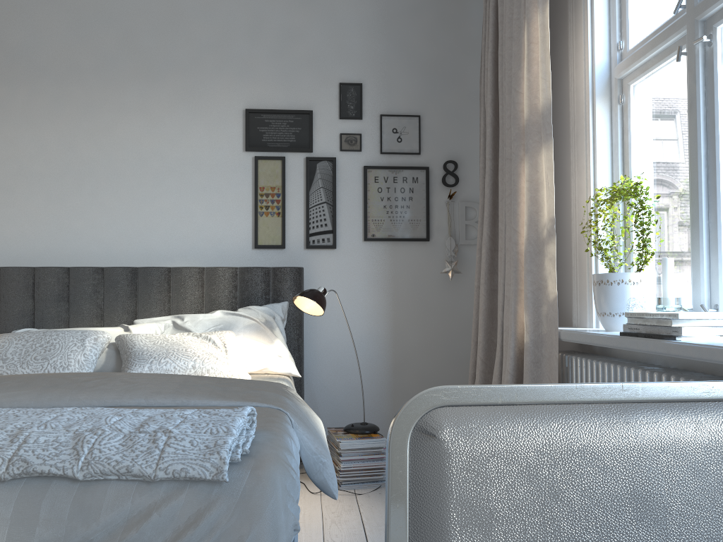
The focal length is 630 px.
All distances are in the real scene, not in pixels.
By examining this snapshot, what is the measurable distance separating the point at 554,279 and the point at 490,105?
3.49 feet

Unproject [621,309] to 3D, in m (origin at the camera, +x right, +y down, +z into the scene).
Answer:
(0.91, 0.09, 2.20)

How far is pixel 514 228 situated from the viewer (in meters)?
2.63

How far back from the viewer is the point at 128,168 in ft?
11.0

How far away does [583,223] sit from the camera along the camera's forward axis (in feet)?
8.51

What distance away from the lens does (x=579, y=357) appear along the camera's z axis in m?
2.35

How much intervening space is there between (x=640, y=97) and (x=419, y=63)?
1.42 metres

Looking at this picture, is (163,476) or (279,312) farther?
(279,312)

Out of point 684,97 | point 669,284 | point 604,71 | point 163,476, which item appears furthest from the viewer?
point 604,71

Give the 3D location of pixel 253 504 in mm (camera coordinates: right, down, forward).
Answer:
(-212, 437, 1232)

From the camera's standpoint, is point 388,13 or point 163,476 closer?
point 163,476

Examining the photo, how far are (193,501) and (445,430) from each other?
918 mm

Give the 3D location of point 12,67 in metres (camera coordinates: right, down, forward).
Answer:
(-1.85, -1.14, 3.32)

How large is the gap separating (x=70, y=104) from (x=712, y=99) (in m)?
3.01

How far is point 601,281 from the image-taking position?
2240 mm

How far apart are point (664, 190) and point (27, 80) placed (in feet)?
10.3

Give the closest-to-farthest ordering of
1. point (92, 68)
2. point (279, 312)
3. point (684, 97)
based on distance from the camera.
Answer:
point (684, 97) → point (279, 312) → point (92, 68)

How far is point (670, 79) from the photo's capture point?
2.22 metres

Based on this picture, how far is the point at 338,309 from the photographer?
135 inches

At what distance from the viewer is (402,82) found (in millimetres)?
3504

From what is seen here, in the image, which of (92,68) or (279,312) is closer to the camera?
(279,312)

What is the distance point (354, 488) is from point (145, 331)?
47.7 inches

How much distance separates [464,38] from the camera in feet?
11.6
